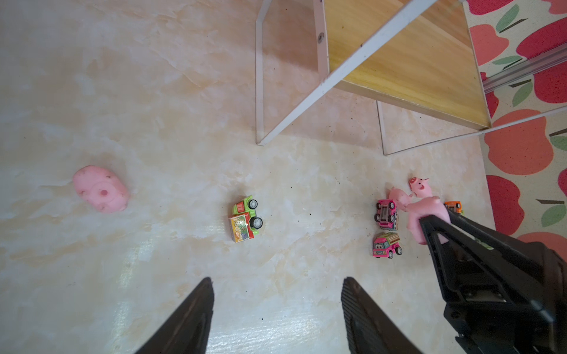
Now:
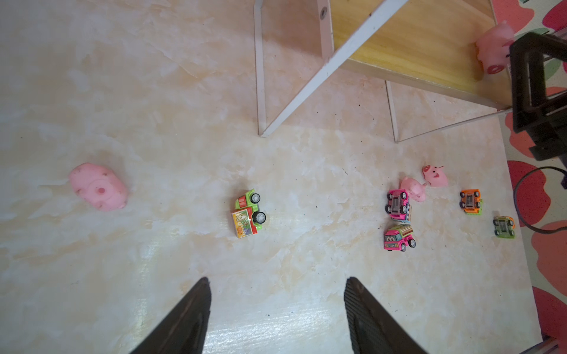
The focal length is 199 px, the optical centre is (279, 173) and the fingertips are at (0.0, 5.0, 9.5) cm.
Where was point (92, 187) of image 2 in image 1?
[95, 189]
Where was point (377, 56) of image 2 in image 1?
[368, 78]
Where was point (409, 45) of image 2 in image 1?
[396, 70]
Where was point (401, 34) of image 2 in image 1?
[390, 59]
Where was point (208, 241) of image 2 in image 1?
[205, 245]
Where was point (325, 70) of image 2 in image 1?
[321, 89]
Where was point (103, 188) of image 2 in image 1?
[106, 190]
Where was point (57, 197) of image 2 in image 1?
[58, 198]
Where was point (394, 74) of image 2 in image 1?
[382, 95]
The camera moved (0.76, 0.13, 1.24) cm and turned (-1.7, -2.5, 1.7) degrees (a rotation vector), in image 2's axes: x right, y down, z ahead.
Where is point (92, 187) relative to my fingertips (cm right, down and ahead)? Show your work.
Same point in image 1: (95, 189)
Lens distortion: small
Corrected for the turn = (95, 189) rotated by (1.7, 2.5, -1.7) degrees = (111, 188)
Shift in x = 111 - 92 = 19 px
Pixels from centre = 111 - 279 = -168 px
Depth = (focal length * move right - pixels from centre * move ahead) / shift = (199 * 0.76 - (-168) * 1.24) / 19 = (151.24 - (-208.32)) / 19 = 359.56 / 19 = 18.9 cm
Right of the camera = (x - centre x) * depth / focal length = (92 - 279) * 18.9 / 199 = -17.8 cm
Down from the camera = (y - centre y) * depth / focal length = (187 - 173) * 18.9 / 199 = 1.3 cm
Offset = (right, down, depth) - fingertips = (-17.8, 1.3, 18.9) - (0.0, 5.0, 9.5) = (-17.8, -3.7, 9.4) cm
Between the fingers? no
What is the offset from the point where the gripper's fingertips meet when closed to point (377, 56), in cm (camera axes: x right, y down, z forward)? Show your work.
Same point in image 1: (368, 78)
Lens distortion: small, but non-square pixels can throw off triangulation
Depth by eye ≈ 16.1 cm
Right of the camera ≈ 8.0 cm
Down from the camera ≈ -8.9 cm
Offset = (right, down, depth) - fingertips = (8.0, -8.9, 16.1) - (0.0, 5.0, 9.5) = (8.0, -13.9, 6.6) cm
Between the fingers? no
